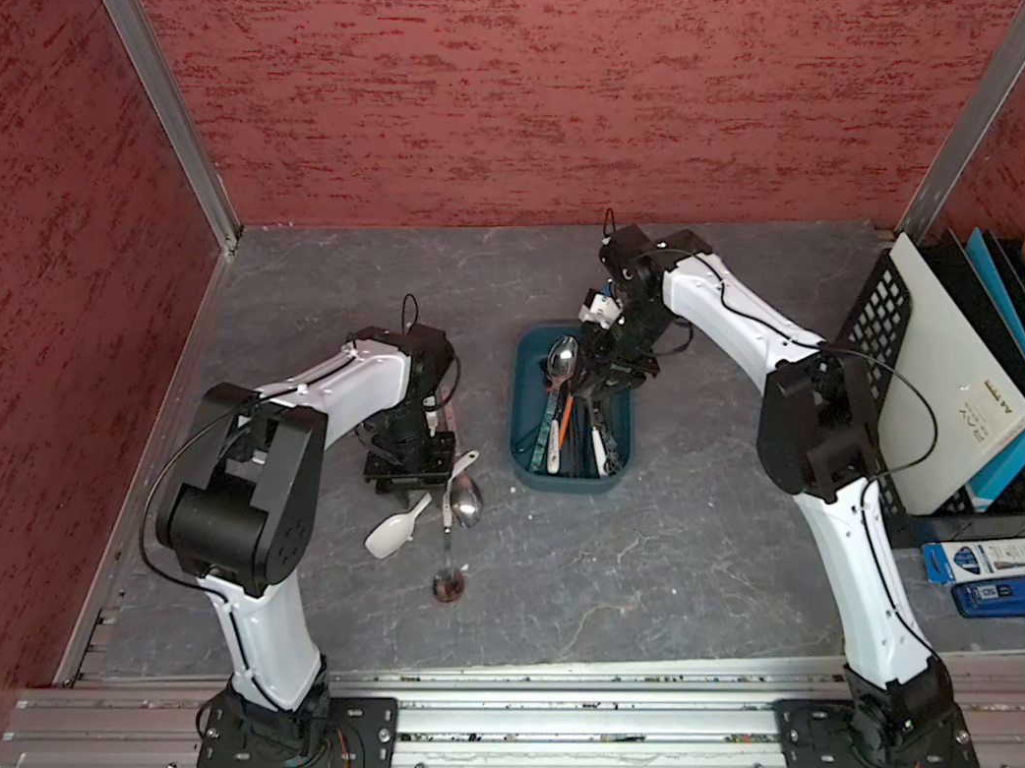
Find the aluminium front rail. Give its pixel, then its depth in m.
(449, 738), 0.764 m
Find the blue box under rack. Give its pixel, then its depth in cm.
(990, 578), 85.1 cm
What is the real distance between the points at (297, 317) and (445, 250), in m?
0.263
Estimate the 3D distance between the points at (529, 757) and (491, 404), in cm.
42.8
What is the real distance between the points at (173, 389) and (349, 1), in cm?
63.3
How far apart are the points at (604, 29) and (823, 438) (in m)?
0.619
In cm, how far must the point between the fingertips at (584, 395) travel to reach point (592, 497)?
13.2
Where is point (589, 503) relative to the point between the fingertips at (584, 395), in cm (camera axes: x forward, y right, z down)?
-3.3, 0.4, 13.6
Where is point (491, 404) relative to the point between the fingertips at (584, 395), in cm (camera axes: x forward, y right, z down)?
5.4, -12.9, 2.0
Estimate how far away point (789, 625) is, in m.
0.833
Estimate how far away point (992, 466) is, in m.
0.765
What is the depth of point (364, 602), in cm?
84.5
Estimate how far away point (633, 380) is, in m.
0.901
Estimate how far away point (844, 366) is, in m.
0.625
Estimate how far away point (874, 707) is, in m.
0.666
